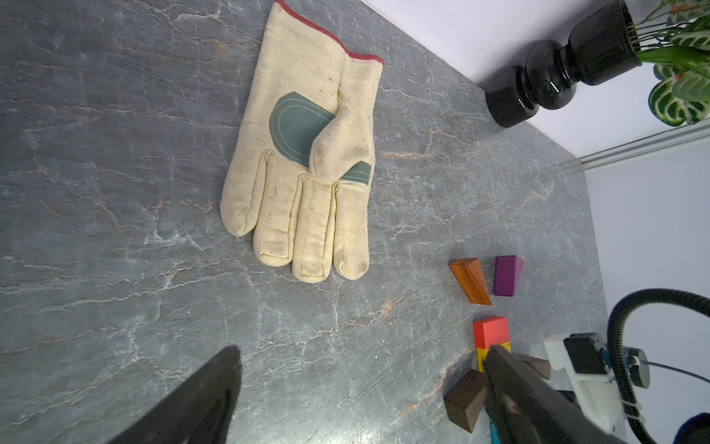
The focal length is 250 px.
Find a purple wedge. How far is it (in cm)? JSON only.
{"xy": [507, 275], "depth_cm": 36.8}
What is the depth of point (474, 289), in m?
0.327
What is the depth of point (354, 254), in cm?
24.0
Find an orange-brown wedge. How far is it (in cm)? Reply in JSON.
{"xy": [470, 280], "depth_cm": 32.3}
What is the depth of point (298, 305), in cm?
22.2
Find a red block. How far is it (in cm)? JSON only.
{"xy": [492, 332], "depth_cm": 33.6}
